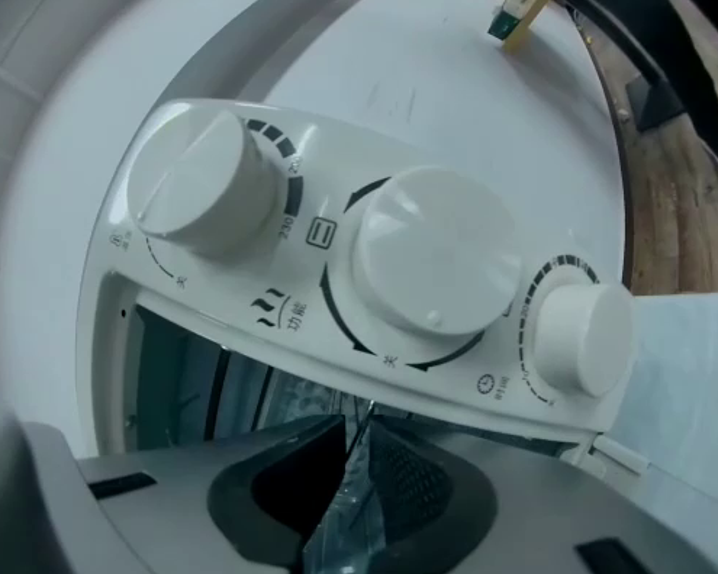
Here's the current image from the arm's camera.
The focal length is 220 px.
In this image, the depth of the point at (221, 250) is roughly 2 inches.
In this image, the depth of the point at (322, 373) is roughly 2 inches.
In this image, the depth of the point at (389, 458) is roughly 3 inches.
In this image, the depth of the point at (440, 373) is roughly 2 inches.
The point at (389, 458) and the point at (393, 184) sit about 4 inches from each other.
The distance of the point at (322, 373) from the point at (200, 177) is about 2 inches.
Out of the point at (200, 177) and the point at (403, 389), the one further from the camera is the point at (403, 389).
